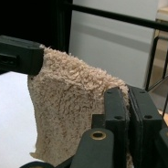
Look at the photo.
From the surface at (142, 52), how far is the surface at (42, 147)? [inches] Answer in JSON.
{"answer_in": 58.4}
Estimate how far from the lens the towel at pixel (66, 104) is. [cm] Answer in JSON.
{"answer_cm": 17.5}
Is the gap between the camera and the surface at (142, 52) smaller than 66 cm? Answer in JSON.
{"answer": false}
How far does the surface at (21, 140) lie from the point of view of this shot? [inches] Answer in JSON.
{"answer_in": 17.1}
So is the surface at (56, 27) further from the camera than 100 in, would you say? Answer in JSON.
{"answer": false}
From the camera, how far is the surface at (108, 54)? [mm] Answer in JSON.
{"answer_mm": 1811}
